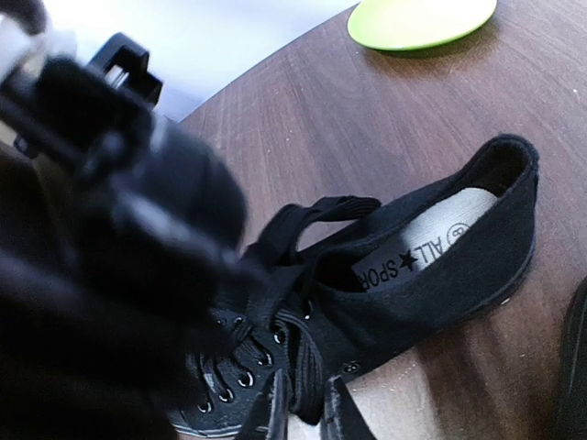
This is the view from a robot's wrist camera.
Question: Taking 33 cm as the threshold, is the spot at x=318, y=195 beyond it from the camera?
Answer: no

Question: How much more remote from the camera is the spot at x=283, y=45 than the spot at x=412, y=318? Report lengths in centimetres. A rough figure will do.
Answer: The spot at x=283, y=45 is farther by 28 cm.

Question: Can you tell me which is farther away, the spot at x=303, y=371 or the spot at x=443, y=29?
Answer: It would be the spot at x=443, y=29.

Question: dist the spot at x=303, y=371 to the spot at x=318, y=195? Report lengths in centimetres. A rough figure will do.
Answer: It comes to 14 cm.

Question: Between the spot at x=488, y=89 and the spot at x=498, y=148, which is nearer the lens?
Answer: The spot at x=498, y=148 is closest.

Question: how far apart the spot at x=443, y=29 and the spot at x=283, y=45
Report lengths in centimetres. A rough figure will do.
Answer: Roughly 23 cm in a straight line.

